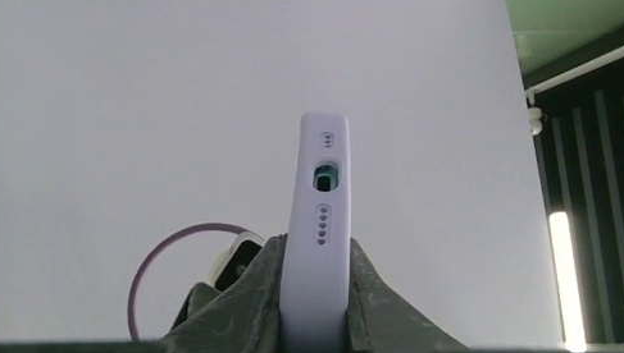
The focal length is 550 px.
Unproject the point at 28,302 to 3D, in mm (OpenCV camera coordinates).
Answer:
(-412, 184, 807)

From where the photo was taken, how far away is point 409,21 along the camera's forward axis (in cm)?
98.8

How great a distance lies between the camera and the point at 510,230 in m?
0.972

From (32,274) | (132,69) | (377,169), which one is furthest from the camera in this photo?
(377,169)

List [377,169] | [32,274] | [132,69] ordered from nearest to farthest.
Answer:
[32,274] < [132,69] < [377,169]

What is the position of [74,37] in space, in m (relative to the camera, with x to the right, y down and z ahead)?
(-0.371, -0.218, 0.870)

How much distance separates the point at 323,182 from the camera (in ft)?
0.411

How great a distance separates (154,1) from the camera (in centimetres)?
90.2

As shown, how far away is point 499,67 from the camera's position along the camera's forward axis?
1.011 meters

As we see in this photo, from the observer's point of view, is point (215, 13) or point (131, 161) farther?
point (215, 13)

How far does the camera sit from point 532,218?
984 millimetres

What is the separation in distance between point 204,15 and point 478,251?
2.022ft

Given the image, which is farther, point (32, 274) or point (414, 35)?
point (414, 35)

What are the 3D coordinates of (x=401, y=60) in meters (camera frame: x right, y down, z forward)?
(0.160, -0.206, 0.975)

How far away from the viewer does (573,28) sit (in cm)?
207.5

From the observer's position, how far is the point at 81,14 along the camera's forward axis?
87.6cm

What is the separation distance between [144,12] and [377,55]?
1.302 ft

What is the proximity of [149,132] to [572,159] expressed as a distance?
223.9 cm

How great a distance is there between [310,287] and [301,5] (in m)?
0.908

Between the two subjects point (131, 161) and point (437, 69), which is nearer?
point (131, 161)

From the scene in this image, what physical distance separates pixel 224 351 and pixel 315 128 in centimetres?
7.3

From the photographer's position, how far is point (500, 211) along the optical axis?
0.973 metres

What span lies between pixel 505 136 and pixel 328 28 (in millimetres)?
374
